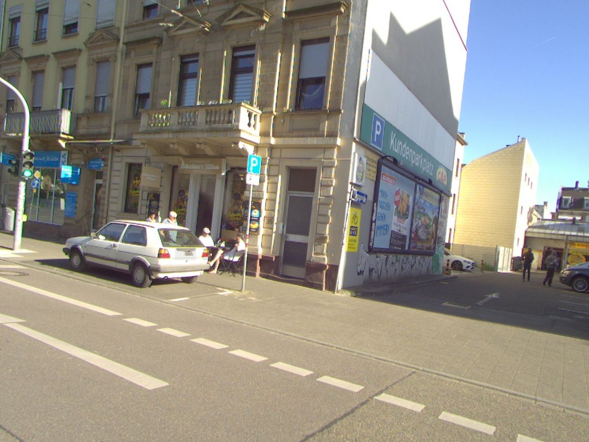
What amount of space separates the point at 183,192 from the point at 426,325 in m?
10.0

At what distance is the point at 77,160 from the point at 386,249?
1335 cm

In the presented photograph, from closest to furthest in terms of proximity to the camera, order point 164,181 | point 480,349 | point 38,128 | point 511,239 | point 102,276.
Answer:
point 480,349, point 102,276, point 164,181, point 38,128, point 511,239

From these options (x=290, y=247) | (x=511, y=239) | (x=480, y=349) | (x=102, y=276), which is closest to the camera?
(x=480, y=349)

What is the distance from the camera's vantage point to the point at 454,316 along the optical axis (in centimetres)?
1037

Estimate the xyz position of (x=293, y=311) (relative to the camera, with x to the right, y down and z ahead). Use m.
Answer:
(-0.01, 1.82, 9.04)

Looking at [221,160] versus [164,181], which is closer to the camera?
[221,160]

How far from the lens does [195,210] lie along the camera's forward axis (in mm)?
15342

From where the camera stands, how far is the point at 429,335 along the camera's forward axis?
26.3 feet

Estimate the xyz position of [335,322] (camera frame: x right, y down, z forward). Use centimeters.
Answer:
(80, 191, 847)

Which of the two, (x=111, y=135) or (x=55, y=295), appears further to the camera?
(x=111, y=135)

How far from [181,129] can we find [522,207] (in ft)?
133

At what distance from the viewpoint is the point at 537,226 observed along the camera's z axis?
51.7 metres

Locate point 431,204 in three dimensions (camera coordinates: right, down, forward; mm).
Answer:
(5967, -688, 18906)

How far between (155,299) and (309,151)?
6073 mm

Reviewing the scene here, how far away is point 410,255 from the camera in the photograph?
56.2ft

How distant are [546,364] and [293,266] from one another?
7.54 meters

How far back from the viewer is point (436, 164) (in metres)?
19.2

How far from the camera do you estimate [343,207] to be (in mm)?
12196

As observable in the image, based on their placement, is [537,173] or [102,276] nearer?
[102,276]

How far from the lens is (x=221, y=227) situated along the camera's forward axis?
14.7 m

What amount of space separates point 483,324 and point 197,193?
32.9 feet

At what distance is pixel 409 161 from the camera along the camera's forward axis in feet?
53.0
